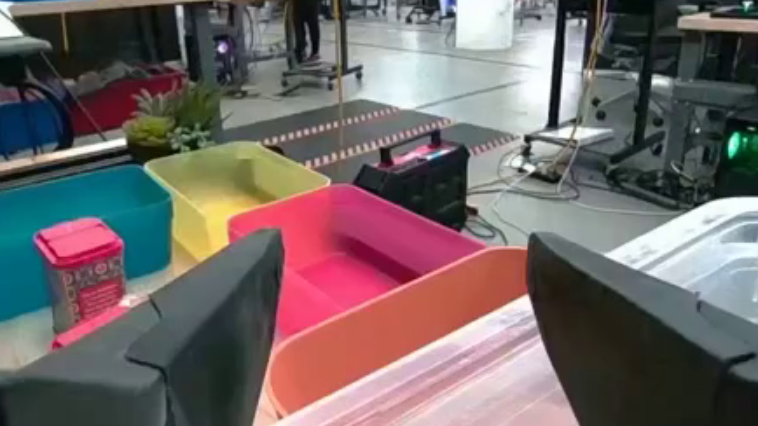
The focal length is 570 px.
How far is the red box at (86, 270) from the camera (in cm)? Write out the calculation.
True size ≈ 4.8 cm
Edge pixels: (49, 279), (122, 263)
Size in pixels = √((122 - 49)² + (279 - 263)²) = 75 px
Distance from the camera = focal length · true size / size in pixels = 570 · 4.8 / 75 = 36.5 cm
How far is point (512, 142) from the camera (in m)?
3.780
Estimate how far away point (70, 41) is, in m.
3.039
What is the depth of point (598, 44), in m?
3.088
